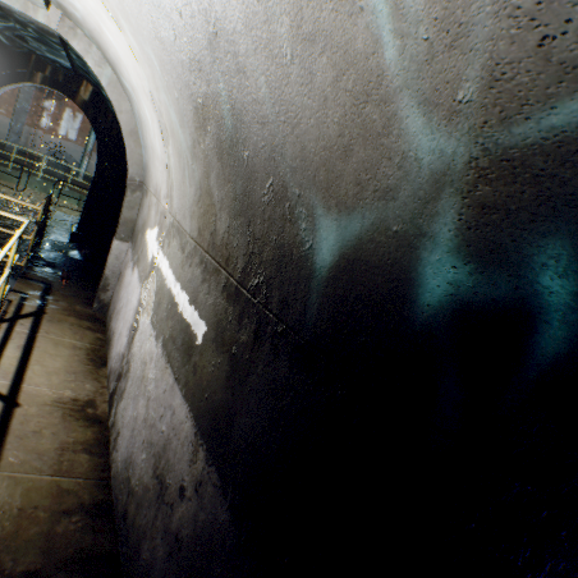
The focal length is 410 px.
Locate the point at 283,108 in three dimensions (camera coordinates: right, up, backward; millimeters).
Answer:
(-27, 648, -1497)

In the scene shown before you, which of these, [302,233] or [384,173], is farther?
[302,233]

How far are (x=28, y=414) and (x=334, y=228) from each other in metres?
3.70

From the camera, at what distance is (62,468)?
3253 mm

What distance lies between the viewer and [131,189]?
6109 millimetres

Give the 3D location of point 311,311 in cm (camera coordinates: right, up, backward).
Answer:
(8, -9, -162)

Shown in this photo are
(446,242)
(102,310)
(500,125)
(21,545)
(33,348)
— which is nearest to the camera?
(500,125)

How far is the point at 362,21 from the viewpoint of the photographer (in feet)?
3.54

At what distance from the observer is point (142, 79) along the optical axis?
12.3 ft

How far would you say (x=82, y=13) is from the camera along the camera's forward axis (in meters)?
4.28

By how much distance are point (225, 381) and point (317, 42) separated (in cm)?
159

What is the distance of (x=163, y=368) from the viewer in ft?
9.93

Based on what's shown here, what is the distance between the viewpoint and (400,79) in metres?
1.09

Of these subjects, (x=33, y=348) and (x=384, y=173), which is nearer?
(x=384, y=173)

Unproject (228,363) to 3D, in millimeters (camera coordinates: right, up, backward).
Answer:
(-332, -404, -2164)

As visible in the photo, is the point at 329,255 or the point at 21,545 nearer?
the point at 329,255

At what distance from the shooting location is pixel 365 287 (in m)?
1.42

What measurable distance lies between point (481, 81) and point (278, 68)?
2.38 feet

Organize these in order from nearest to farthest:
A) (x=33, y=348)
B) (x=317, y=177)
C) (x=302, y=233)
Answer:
(x=317, y=177) → (x=302, y=233) → (x=33, y=348)

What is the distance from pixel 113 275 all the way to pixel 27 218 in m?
9.79

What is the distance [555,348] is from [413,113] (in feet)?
2.36

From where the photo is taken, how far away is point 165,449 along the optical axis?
2.62 metres

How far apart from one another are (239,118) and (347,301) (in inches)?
38.5
